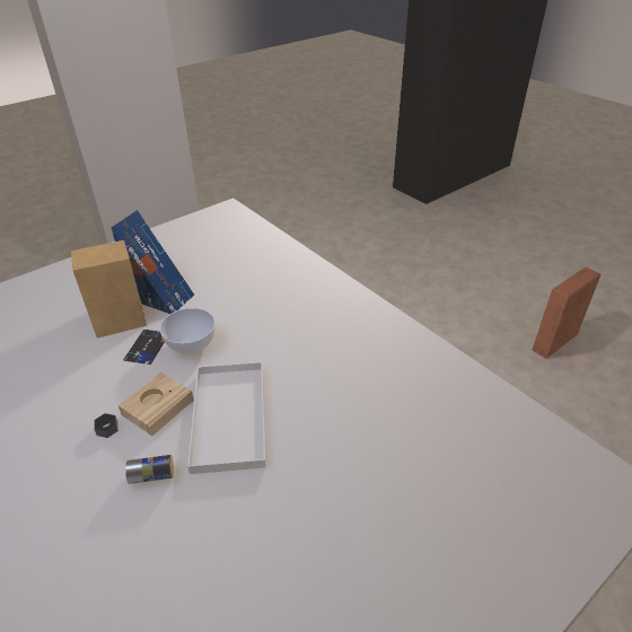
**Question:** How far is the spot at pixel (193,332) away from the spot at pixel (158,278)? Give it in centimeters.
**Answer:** 13.5cm

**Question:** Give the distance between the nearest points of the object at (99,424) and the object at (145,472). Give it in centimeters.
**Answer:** 7.7cm

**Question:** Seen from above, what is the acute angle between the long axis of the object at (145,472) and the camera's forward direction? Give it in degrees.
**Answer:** 81 deg

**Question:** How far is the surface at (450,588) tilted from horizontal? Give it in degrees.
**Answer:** 0 deg

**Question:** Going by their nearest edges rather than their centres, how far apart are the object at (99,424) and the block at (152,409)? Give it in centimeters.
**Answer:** 1.3cm

